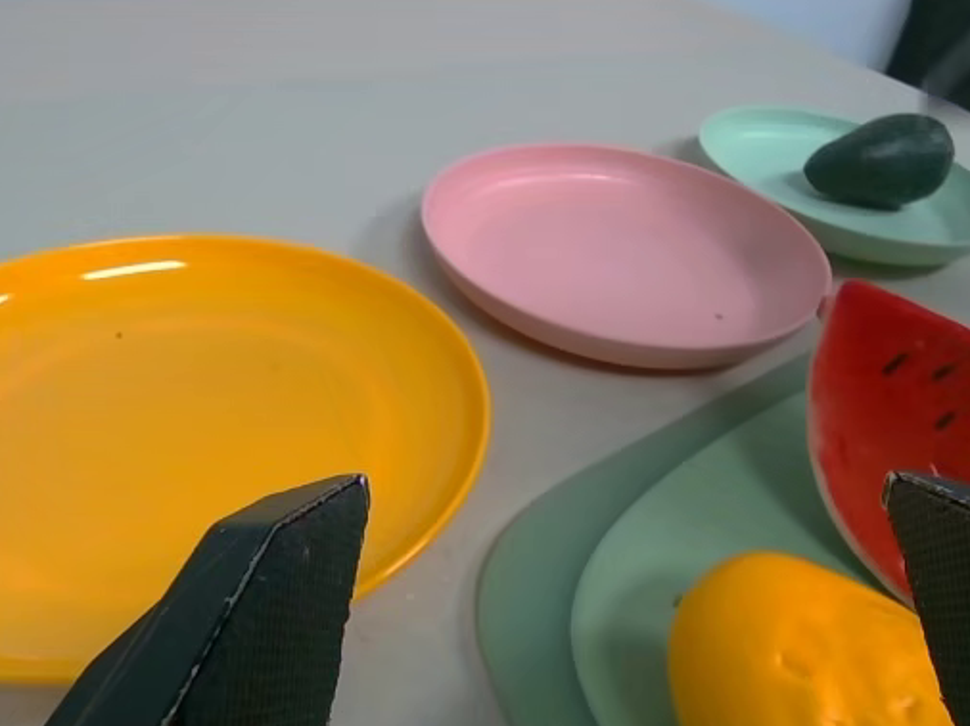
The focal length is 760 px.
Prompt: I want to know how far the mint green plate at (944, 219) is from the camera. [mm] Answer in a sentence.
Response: From the lens, the mint green plate at (944, 219) is about 450 mm away.

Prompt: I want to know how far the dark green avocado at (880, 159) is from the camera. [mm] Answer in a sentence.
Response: From the lens, the dark green avocado at (880, 159) is about 424 mm away.

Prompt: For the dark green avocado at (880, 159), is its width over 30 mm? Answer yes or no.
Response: yes

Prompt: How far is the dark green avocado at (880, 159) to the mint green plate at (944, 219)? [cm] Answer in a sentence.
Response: The actual distance between the dark green avocado at (880, 159) and the mint green plate at (944, 219) is close to 6.1 cm.

